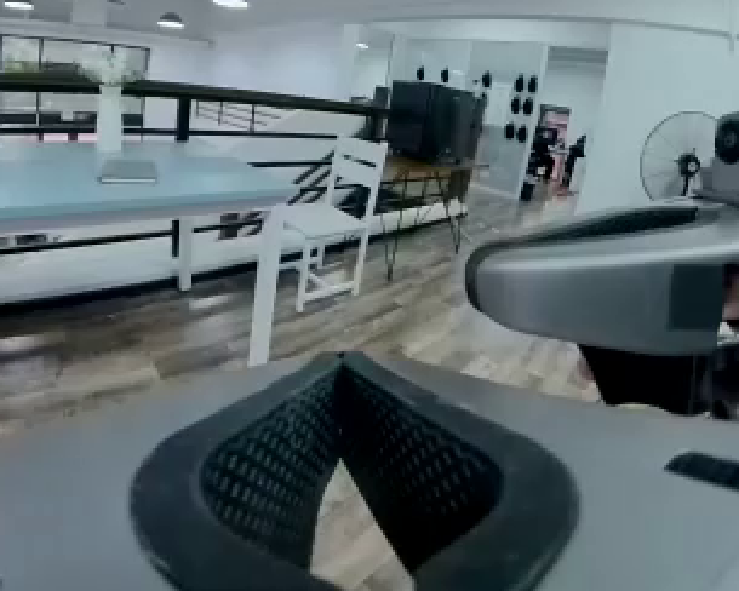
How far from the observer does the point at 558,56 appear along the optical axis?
4.16 meters

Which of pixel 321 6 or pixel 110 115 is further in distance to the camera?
pixel 321 6

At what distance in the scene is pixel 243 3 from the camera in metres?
3.87

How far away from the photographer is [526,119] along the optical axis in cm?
458.6

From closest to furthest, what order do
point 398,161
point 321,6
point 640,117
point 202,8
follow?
point 398,161
point 640,117
point 321,6
point 202,8

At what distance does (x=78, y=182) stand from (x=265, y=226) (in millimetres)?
563

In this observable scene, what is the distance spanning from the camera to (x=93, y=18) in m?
4.07

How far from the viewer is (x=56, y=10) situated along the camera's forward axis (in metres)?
3.66

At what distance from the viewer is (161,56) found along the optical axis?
4896 millimetres

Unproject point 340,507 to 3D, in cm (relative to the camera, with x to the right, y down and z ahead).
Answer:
(-7.3, 62.1, 107.2)

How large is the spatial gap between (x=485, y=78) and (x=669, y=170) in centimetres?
333.0

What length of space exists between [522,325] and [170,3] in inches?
297.20

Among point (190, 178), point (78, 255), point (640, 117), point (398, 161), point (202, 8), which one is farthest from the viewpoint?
point (202, 8)

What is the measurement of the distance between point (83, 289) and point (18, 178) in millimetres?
928

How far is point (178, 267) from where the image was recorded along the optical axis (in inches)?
68.04

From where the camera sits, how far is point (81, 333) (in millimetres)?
1307

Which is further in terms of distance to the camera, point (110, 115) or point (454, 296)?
point (454, 296)

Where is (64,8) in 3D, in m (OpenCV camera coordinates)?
(-5.383, -4.534, 3.704)

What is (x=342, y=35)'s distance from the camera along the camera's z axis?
4.22 m

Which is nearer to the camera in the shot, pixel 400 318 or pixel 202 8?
pixel 400 318

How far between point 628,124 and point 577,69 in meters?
2.35

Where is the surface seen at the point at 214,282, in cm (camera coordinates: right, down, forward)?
(-83.4, -4.2, 191.7)

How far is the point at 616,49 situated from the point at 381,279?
2836mm
